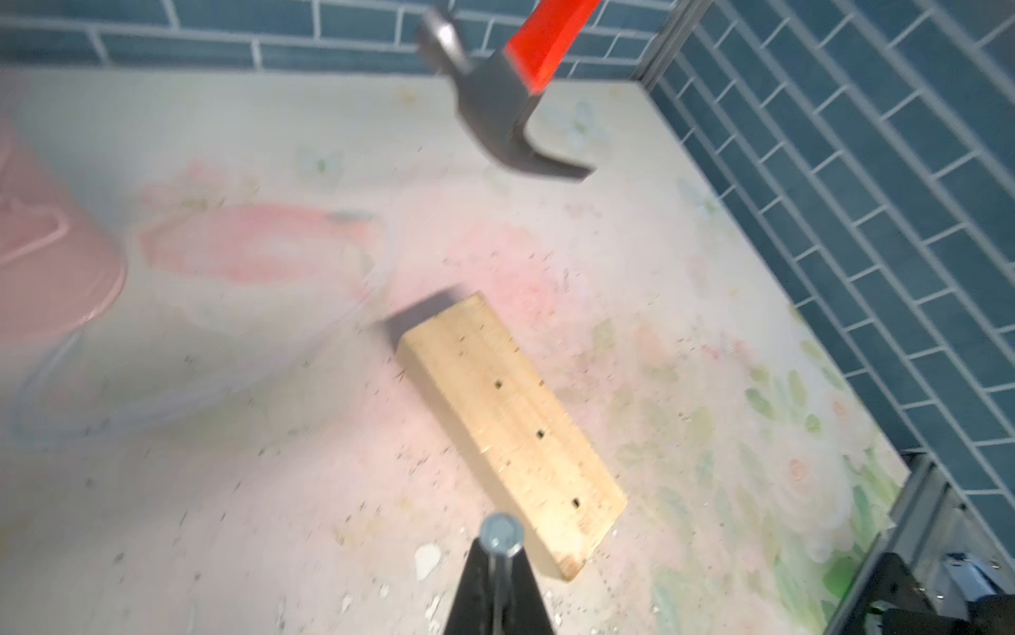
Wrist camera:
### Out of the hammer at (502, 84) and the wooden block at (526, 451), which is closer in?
hammer

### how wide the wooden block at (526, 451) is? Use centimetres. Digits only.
8.3

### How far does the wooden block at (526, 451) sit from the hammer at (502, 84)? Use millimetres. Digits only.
214

